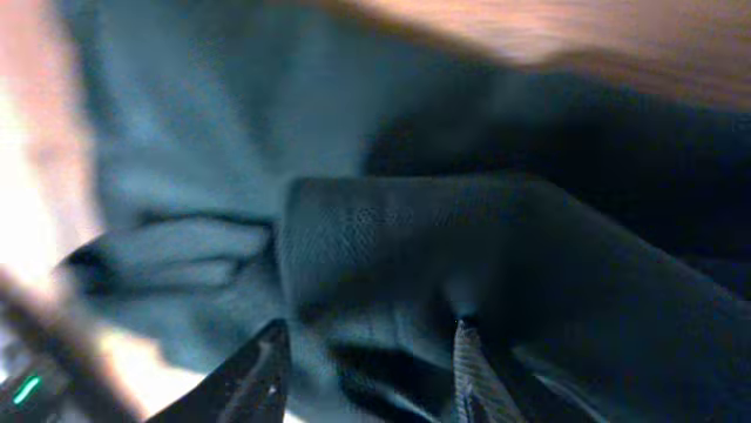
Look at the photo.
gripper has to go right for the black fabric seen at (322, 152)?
No.
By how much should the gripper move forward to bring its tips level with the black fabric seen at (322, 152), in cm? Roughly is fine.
Approximately 7cm.
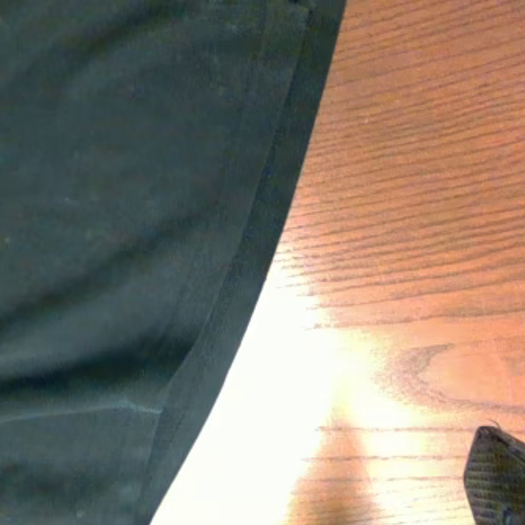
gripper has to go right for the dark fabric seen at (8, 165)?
No.
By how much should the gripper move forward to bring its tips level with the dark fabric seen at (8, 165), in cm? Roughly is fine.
Approximately 20cm.
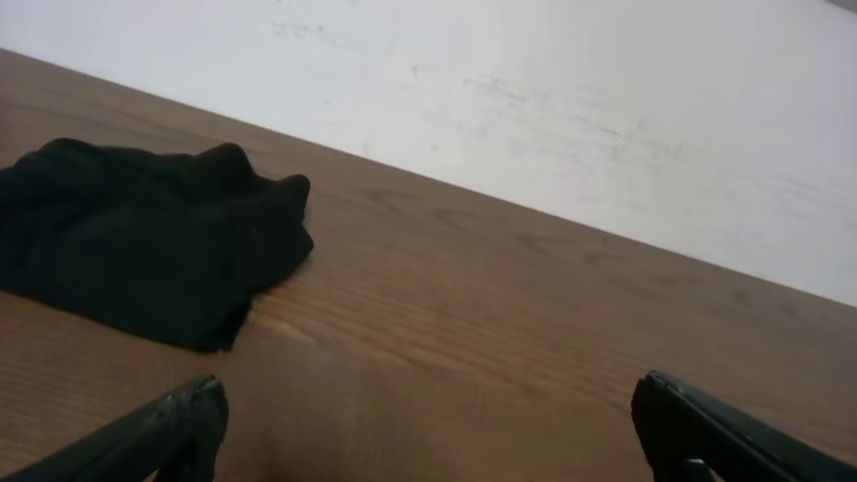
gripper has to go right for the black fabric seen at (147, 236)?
No.
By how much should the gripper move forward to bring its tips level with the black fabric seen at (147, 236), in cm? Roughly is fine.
Approximately 19cm.
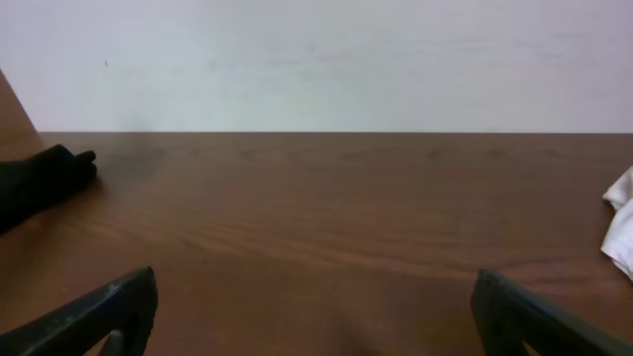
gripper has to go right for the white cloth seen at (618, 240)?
Yes.
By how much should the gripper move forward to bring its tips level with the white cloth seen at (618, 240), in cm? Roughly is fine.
Approximately 17cm.
